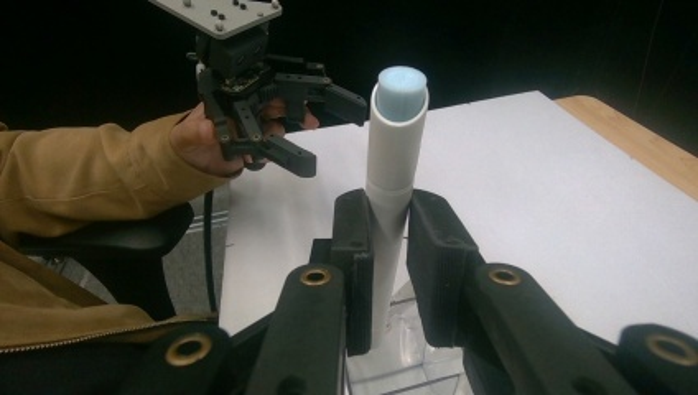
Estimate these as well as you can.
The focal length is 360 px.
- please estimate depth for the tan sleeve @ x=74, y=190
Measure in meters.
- 0.367 meters.
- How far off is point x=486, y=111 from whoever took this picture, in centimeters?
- 56.3 centimeters.
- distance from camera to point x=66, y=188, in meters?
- 0.367 meters.
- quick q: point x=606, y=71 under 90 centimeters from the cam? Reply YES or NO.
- NO.
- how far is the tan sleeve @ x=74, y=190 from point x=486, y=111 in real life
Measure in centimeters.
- 55.2 centimeters.
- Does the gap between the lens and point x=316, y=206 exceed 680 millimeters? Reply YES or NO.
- NO.
